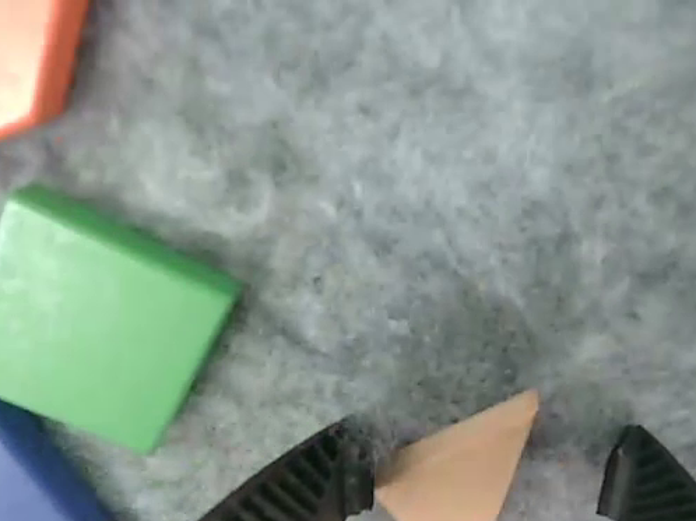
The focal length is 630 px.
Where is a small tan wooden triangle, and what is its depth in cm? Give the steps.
Position in the image: (459, 493)
Endpoints: (394, 456), (505, 498)
Size in the image = sqrt((505 - 394)**2 + (498 - 456)**2) = 119 px
Physical size ~ 2.3 cm
Depth = focal length * physical size / size in the image = 630 * 2.3 / 119 = 12.2 cm
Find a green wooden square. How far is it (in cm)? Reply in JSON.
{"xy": [95, 321], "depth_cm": 10.3}
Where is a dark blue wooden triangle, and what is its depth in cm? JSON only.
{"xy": [24, 511], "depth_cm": 12.1}
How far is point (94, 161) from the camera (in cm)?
10.3
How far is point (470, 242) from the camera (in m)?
0.107
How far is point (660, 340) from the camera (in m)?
0.114
